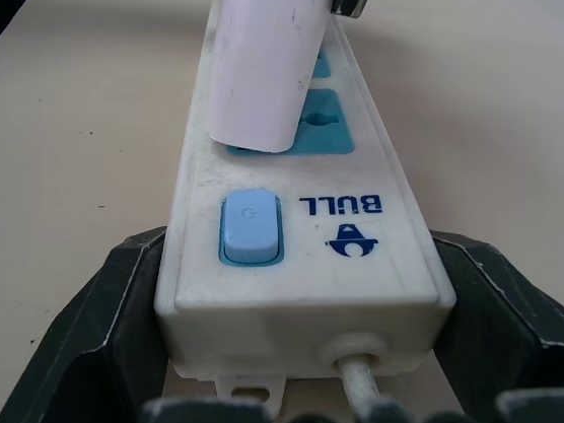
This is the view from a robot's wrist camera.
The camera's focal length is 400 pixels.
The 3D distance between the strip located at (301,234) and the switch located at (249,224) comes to 1.1 centimeters.
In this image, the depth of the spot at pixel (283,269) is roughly 7.5 centimeters.
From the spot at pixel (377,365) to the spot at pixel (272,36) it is 7.2 centimeters.
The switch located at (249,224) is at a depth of 7.8 centimeters.
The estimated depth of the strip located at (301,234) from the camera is 8.1 centimeters.
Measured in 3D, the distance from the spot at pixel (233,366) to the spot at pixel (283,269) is 2.3 centimeters.
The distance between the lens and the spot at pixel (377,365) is 8.5 centimeters.
